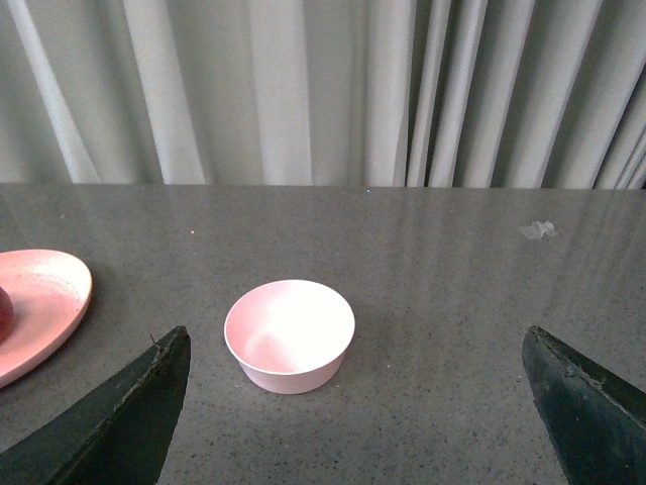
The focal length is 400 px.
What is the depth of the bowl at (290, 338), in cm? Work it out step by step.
Real size ≈ 11.7 cm
Opposite edges: (260, 386), (312, 282)
Apparent size = √((312 - 260)² + (386 - 282)²) = 116 px
Distance from the camera = focal length · real size / apparent size = 400 · 11.7 / 116 = 40.3 cm
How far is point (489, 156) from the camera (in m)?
0.667
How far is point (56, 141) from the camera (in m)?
0.724
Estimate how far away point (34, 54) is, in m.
0.603
